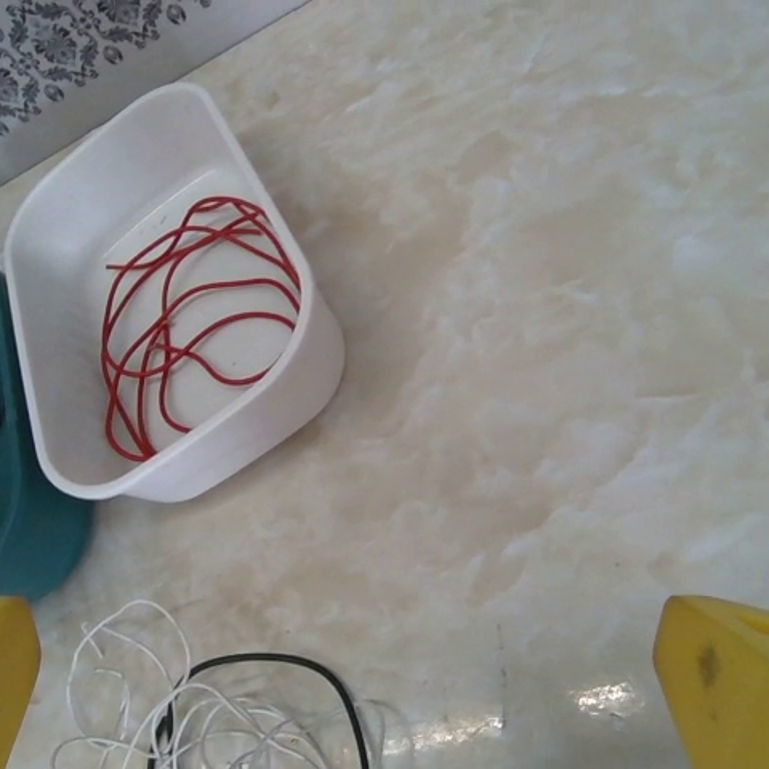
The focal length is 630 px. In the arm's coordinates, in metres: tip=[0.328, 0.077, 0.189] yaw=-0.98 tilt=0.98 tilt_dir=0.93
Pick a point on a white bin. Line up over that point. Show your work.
White bin: pixel (167, 152)
Where the gripper would land: (549, 667)
Gap right in the image ≈ -0.195 m
Gap up in the image ≈ 0.315 m
Image right, in the arm's axes = (cos(yaw), sin(yaw)) = (cos(-0.98), sin(-0.98)) = (0.557, -0.830)
Image up, in the arm's axes = (-sin(yaw), cos(yaw)) = (0.830, 0.557)
Move = gap right × image right + gap up × image up = -0.195 × (0.557, -0.830) + 0.315 × (0.830, 0.557) = (0.153, 0.337) m
New position = tip + move = (0.328, 0.077) + (0.153, 0.337) = (0.481, 0.414) m
Distance to move = √(0.153² + 0.337²) = 0.370 m
Lined up before the move (within 0.02 m)? 0.370 ≥ 0.02, so no
